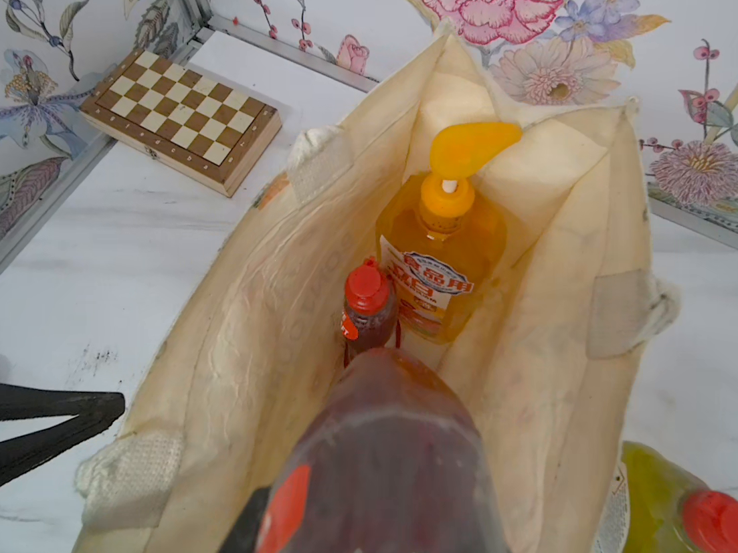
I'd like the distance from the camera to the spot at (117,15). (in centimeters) It's roughly 59.8 cm from the lens.
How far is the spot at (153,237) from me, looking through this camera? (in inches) I'd estimate 21.1 in.
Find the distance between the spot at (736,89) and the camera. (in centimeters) About 43.0 cm.
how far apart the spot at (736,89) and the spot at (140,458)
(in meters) Around 0.565 m.
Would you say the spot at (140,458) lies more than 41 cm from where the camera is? No
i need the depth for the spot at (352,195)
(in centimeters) Roughly 28.3 cm from the viewpoint.
